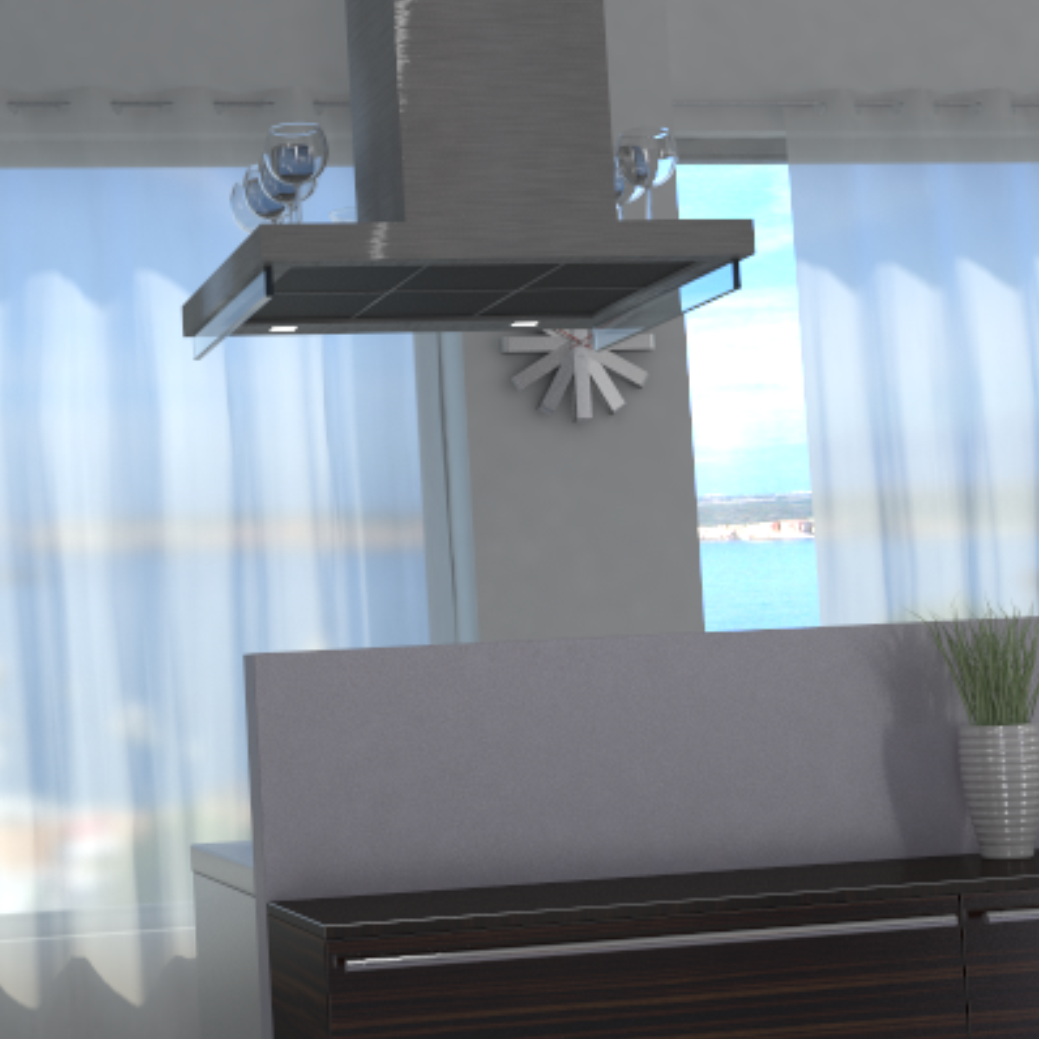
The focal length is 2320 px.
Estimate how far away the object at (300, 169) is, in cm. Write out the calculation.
Endpoints: (296, 121), (296, 218)
Real size ~ 18.9 cm
Apparent size = 218 - 121 = 97 px
Depth = focal length * real size / apparent size = 2320 * 18.9 / 97 = 452.0 cm
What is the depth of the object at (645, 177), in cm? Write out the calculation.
Endpoints: (624, 138), (624, 218)
Real size ~ 16.3 cm
Apparent size = 218 - 138 = 80 px
Depth = focal length * real size / apparent size = 2320 * 16.3 / 80 = 472.7 cm
